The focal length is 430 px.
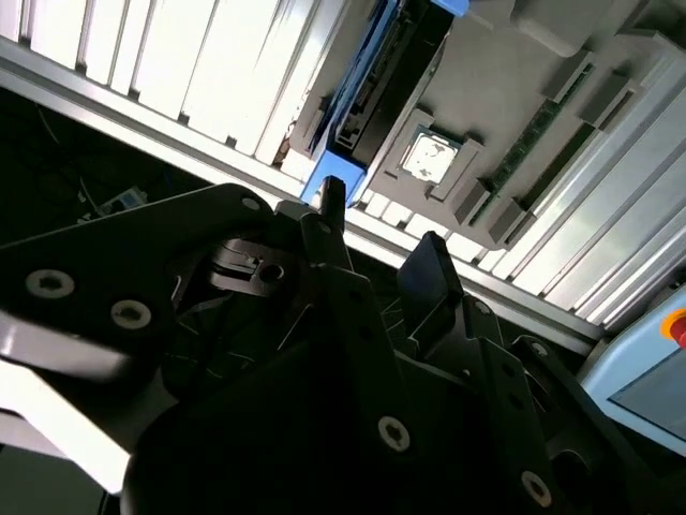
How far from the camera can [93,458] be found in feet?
0.207

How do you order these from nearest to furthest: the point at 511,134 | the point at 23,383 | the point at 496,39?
the point at 23,383 → the point at 496,39 → the point at 511,134

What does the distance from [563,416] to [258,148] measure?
0.295m

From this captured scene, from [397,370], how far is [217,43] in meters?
0.299

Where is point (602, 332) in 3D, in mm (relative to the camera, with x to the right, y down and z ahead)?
(268, 78, 430)

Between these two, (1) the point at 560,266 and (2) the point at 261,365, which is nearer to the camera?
(2) the point at 261,365

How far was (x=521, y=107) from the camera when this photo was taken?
0.312 metres

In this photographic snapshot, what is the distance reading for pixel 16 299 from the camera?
0.060 meters

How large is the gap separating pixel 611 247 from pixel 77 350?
425 millimetres

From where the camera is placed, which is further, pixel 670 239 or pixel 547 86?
pixel 670 239

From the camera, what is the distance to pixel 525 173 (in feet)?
1.108

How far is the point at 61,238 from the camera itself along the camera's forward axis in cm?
7.3

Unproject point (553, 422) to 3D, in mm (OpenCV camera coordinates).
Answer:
(51, 40, 101)

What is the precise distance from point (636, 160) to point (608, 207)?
0.043 metres

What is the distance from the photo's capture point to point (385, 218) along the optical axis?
1.215 ft

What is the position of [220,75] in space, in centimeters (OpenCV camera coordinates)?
(-9.0, -13.3, 31.3)

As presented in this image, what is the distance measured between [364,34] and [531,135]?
13.9cm

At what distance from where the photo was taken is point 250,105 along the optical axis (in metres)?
0.323

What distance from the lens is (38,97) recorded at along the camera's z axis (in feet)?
1.047

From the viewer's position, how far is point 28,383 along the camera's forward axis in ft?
0.208

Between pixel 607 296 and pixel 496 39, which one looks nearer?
pixel 496 39

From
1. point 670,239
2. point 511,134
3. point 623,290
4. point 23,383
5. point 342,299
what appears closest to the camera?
point 23,383

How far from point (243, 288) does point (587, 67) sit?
0.934 feet
